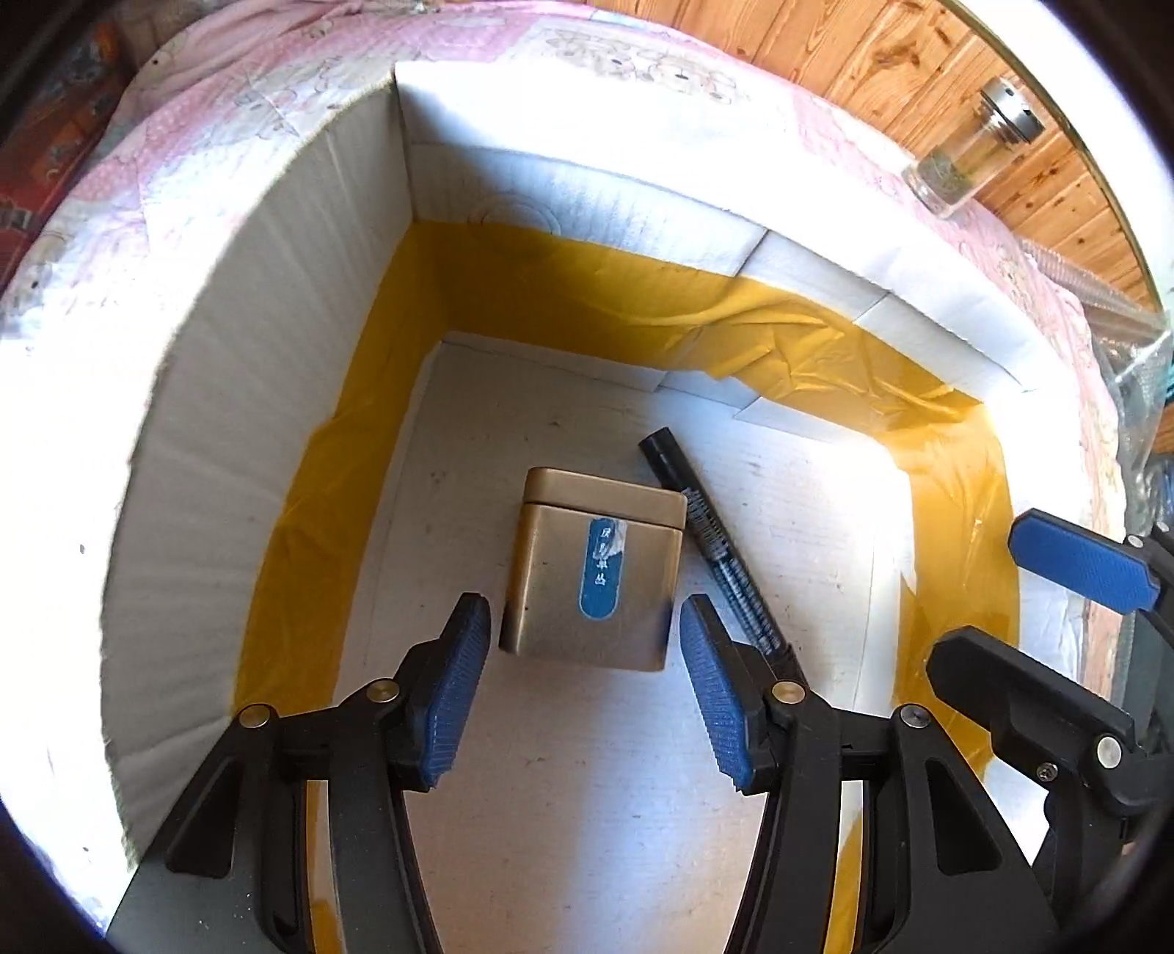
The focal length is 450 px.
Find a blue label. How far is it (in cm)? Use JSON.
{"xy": [595, 573], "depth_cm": 11.9}
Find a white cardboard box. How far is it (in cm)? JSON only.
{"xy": [221, 456], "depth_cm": 5.6}
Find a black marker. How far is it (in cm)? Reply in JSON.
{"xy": [716, 544], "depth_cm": 16.9}
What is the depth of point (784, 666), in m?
0.156
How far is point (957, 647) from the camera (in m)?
0.063
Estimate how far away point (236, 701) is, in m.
0.063
